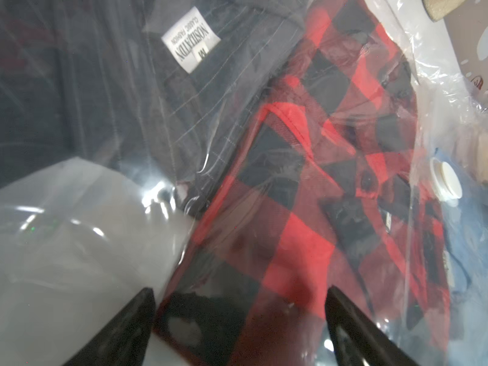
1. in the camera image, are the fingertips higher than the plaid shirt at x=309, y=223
no
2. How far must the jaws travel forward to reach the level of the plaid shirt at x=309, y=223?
3.4 cm
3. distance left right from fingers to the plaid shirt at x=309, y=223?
right 4.2 cm
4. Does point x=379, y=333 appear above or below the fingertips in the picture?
below
